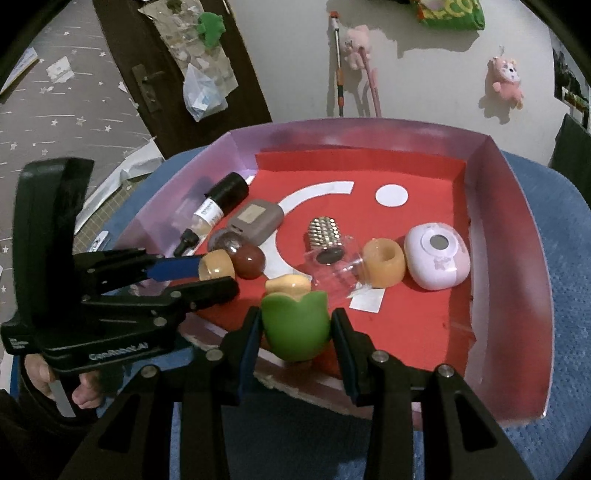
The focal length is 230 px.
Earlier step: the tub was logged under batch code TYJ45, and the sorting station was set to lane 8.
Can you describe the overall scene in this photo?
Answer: A pink tub with a red sheet inside sits on a blue fabric surface and holds a mix of small items, including a dropper bottle, a grey case, a white and pink case and a green rounded object. Black gripper fingers reach in from the bottom edge, and another black device with a hand near it is on the left. Behind the tub are a pale surface with small pink toys, a dark door and a grey area with star shapes.
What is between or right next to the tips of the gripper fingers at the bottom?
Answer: A green rounded object
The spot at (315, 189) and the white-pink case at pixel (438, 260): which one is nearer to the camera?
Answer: The white-pink case at pixel (438, 260), by the look of it.
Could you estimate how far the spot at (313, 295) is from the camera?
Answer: 110 mm, roughly.
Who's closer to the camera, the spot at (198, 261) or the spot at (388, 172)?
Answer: The spot at (198, 261), it seems.
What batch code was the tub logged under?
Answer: TYJ45
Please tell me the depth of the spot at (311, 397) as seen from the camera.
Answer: I'd say 85 mm.
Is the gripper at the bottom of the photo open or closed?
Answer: Open
